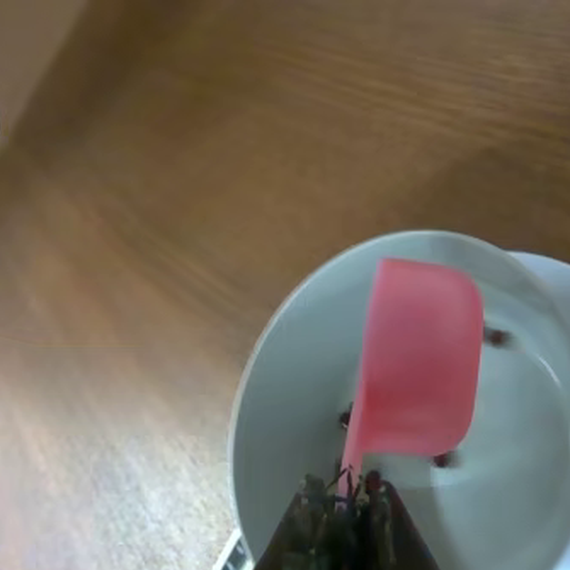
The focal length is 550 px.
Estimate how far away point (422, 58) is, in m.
0.33
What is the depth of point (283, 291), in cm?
33.0
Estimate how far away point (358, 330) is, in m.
0.21
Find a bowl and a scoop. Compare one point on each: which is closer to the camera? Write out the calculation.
Bowl: pixel (524, 460), depth ≈ 17.5 cm
Scoop: pixel (414, 364), depth ≈ 10.9 cm
Comparison: 10.9 < 17.5
Closer: scoop
